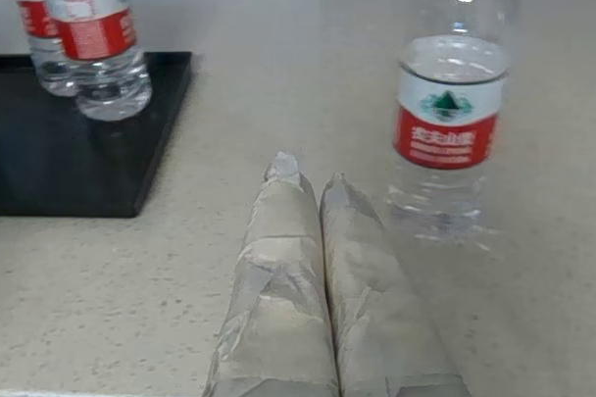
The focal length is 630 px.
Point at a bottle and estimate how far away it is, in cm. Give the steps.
Position in the image: (453, 61)
Edges: (401, 56), (509, 68)
Span in pixels = sqrt((509 - 401)^2 + (68 - 56)^2) = 109 px
Real span ≈ 5.8 cm
Depth = focal length * real span / span in pixels = 630 * 5.8 / 109 = 33.5 cm
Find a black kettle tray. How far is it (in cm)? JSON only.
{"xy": [26, 161], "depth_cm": 50.7}
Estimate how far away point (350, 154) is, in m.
0.496
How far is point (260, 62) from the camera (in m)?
0.616
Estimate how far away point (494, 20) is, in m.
0.324
